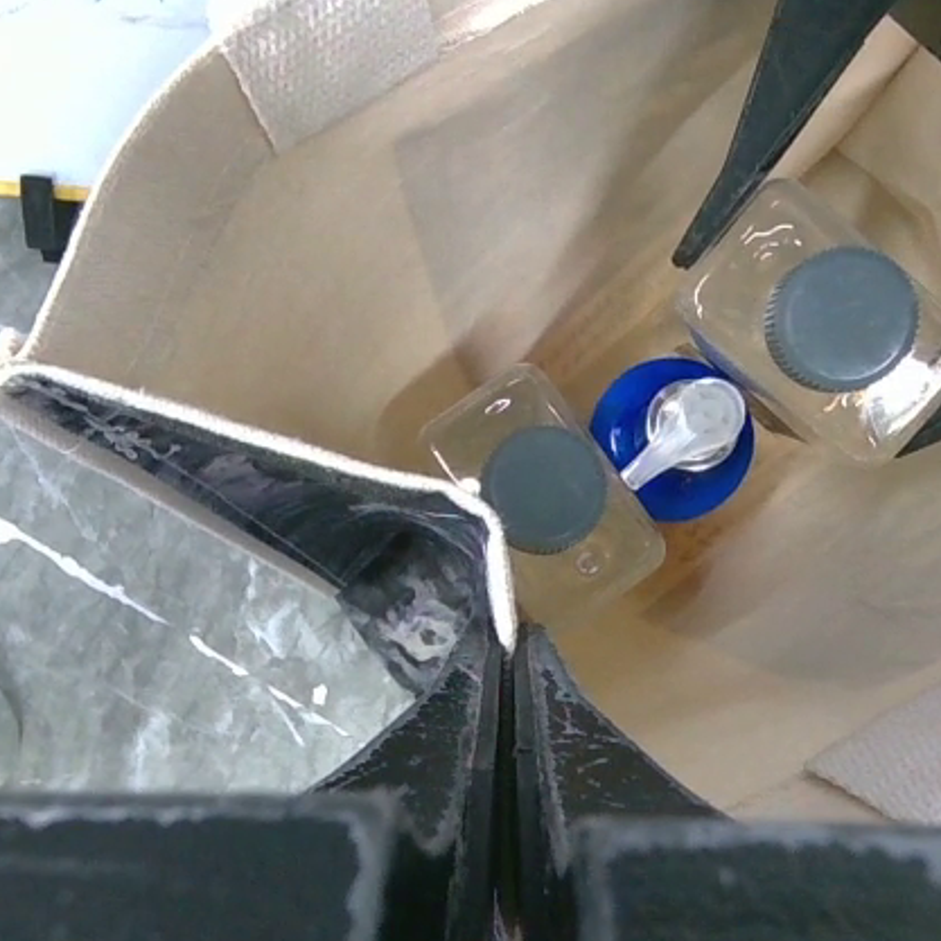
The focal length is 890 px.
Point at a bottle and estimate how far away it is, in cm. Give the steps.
Position in the image: (795, 308)
Edges: (722, 242), (924, 419)
Apparent size = sqrt((924 - 722)**2 + (419 - 242)**2) = 269 px
Real size ~ 7.1 cm
Distance = focal length * real size / apparent size = 890 * 7.1 / 269 = 23.5 cm
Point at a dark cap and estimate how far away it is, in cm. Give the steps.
Position in the image: (840, 326)
Edges: (787, 374), (897, 264)
Apparent size = sqrt((897 - 787)**2 + (374 - 264)**2) = 156 px
Real size ~ 3.7 cm
Distance = focal length * real size / apparent size = 890 * 3.7 / 156 = 21.1 cm
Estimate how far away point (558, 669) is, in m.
0.118
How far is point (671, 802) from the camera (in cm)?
7.7
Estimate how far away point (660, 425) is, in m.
0.259
